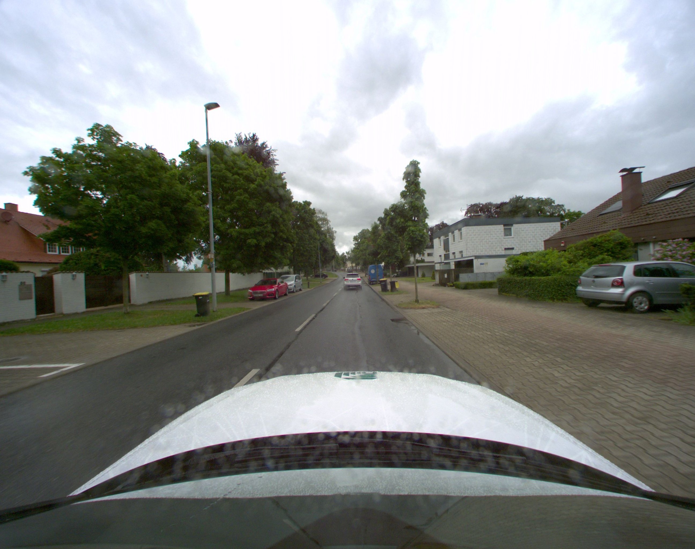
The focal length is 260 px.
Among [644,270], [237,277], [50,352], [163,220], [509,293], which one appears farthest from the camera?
[237,277]

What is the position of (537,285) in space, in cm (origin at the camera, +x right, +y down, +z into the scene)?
(740, 51, 1039)

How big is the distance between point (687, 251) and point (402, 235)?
10441mm

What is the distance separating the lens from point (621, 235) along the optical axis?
459 inches

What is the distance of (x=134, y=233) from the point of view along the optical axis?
984cm

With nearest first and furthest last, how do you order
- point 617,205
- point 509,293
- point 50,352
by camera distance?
1. point 50,352
2. point 509,293
3. point 617,205

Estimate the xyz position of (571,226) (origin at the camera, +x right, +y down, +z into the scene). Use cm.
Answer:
(1450, -301, 1721)

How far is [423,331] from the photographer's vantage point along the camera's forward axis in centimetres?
662

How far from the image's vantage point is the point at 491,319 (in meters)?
7.51

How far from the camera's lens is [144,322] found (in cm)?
916

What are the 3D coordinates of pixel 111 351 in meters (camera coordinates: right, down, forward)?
(-5.11, 1.65, 5.52)

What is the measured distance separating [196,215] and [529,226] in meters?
33.7

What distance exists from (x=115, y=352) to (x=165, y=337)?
135cm

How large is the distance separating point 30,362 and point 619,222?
21927 mm

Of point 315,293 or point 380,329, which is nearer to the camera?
point 380,329

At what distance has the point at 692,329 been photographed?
541 cm

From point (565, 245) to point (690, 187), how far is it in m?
5.17

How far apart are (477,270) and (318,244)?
31.8 meters

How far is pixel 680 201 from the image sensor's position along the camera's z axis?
1155cm

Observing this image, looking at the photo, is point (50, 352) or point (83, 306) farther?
point (83, 306)

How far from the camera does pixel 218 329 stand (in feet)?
25.5

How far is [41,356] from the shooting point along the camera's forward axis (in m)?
5.30
